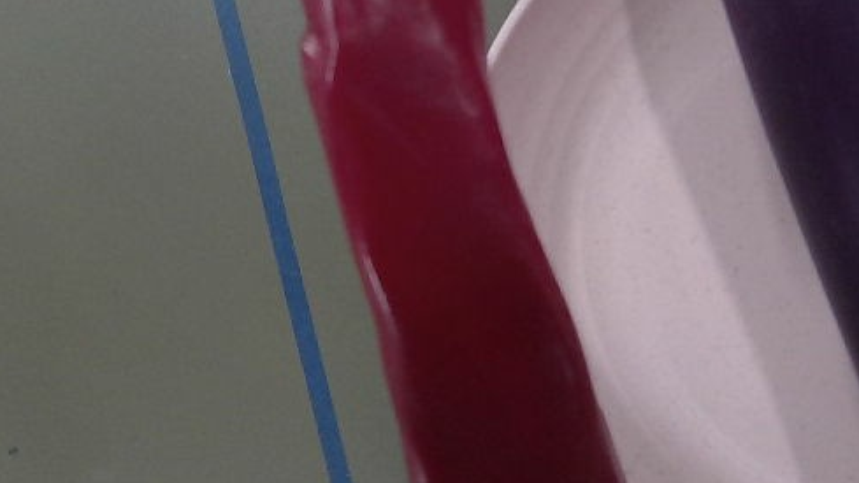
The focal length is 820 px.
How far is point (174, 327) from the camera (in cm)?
33.0
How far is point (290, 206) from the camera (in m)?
0.290
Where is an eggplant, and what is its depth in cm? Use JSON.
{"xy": [840, 53], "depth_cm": 13.5}
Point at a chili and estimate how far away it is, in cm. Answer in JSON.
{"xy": [454, 315], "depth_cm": 14.1}
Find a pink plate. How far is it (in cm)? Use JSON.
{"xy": [703, 280], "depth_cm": 20.5}
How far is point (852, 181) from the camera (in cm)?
14.1
